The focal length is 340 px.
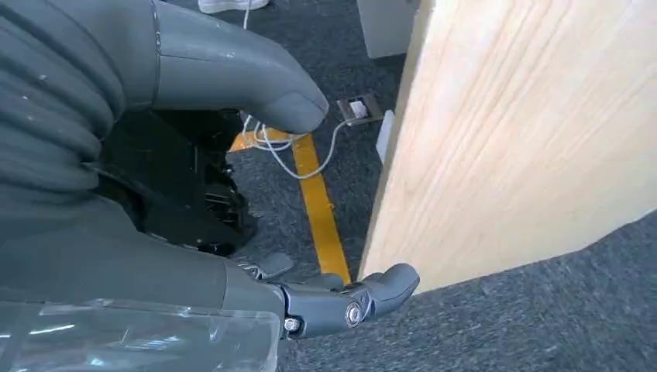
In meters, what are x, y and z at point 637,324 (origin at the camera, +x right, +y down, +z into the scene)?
(0.716, 0.316, 0.773)

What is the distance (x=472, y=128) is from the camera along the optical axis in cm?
27.6

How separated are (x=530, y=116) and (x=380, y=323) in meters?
0.612

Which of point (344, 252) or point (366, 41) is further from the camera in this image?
point (366, 41)

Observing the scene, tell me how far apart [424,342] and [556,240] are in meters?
0.359

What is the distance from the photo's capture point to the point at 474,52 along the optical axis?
8.15 inches

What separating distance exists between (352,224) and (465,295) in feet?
1.072

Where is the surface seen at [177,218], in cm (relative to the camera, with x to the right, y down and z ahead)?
(-14.9, 2.9, 32.8)

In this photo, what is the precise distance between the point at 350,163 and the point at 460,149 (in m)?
0.722

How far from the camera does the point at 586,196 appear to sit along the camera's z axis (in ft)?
1.631

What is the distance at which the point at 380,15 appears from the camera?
46.83 inches

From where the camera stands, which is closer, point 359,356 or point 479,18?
point 479,18

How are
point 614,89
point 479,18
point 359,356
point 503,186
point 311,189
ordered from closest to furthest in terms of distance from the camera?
point 479,18
point 614,89
point 503,186
point 359,356
point 311,189

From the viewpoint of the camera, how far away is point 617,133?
1.147 feet

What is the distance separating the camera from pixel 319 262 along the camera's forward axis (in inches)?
33.16

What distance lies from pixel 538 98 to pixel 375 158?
0.772 m

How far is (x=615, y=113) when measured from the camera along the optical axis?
0.314 m

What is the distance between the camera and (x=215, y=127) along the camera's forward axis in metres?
0.486

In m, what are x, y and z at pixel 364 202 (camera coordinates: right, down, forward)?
(0.100, 0.040, 0.943)

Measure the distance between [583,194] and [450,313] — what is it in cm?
41.9

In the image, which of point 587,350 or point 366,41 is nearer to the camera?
point 587,350

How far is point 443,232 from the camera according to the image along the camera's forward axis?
1.564ft

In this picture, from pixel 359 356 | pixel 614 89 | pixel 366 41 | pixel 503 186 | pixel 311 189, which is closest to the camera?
pixel 614 89
